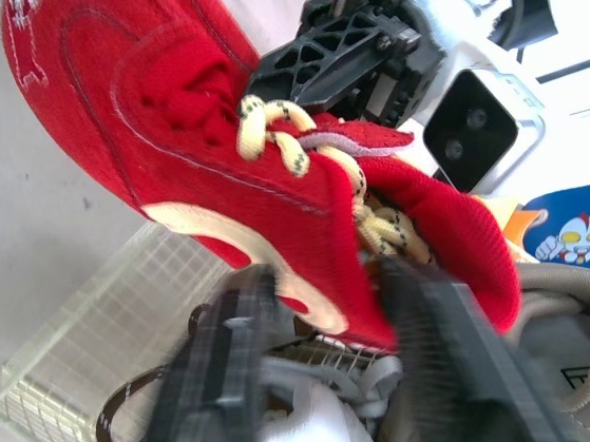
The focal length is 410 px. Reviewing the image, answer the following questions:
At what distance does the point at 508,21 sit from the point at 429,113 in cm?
6.8

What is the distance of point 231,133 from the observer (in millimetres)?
104

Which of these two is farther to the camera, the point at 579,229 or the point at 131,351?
the point at 579,229

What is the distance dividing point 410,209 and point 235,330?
0.215 feet

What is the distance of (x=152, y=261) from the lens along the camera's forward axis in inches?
13.20

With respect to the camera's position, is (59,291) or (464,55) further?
(59,291)

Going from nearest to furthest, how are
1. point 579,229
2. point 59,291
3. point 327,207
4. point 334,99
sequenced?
point 327,207 < point 334,99 < point 59,291 < point 579,229

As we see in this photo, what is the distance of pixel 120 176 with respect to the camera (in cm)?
12.0

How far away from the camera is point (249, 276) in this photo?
10.1 centimetres

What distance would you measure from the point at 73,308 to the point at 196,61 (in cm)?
25.2

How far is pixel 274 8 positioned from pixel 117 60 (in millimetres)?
376

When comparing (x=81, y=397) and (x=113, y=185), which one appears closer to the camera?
(x=113, y=185)

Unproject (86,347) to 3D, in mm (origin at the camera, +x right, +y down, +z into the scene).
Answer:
(-154, 93, 299)

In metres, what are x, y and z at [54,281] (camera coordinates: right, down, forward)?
(-0.172, 0.043, 0.291)

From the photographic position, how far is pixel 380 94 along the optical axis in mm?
173

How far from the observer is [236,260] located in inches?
4.92

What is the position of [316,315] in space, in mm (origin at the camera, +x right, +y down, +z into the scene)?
(6, 26, 113)

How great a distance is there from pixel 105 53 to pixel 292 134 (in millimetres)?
54

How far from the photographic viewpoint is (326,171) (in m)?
0.096

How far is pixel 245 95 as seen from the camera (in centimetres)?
12.3

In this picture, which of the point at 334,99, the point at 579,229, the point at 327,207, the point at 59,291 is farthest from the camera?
the point at 579,229

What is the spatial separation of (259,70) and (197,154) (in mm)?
39

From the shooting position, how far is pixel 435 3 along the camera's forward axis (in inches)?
6.75
